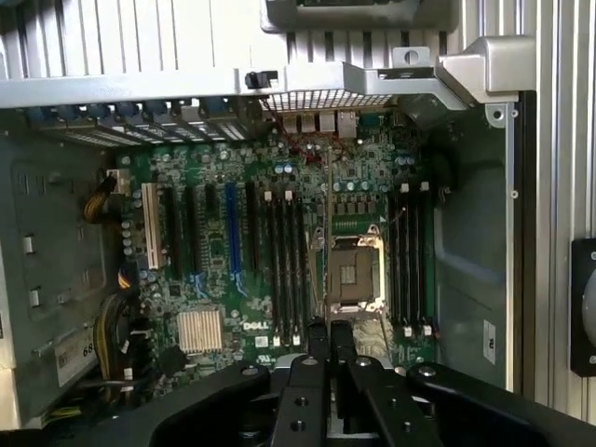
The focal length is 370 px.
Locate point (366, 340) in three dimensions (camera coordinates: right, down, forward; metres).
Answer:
(0.073, 0.120, 0.388)

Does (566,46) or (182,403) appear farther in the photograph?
(566,46)

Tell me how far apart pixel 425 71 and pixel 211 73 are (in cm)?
13.7

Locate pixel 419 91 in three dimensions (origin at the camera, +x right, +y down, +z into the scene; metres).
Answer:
(0.080, -0.089, 0.239)

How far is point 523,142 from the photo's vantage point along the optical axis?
227 mm

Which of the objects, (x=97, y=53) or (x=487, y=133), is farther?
(x=97, y=53)

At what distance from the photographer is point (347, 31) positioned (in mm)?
382

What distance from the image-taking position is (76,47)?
377 mm

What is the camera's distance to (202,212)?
37.7 centimetres

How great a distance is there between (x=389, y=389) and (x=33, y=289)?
0.880ft

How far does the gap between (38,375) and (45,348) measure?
19mm

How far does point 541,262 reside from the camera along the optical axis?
39.4cm

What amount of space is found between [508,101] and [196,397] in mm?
240

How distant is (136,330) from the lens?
0.383 meters

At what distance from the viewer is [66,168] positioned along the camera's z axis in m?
0.302

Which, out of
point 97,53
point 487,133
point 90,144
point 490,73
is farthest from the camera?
point 97,53

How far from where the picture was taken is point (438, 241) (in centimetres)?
37.5

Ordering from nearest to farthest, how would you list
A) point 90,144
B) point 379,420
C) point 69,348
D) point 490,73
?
point 379,420
point 490,73
point 69,348
point 90,144

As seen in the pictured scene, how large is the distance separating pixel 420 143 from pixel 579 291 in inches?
9.63

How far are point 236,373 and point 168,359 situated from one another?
27.0cm

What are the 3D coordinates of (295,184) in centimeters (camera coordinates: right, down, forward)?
(-0.2, -4.4, 37.6)

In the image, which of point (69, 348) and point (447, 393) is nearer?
point (447, 393)

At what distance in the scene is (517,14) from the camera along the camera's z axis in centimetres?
38.3
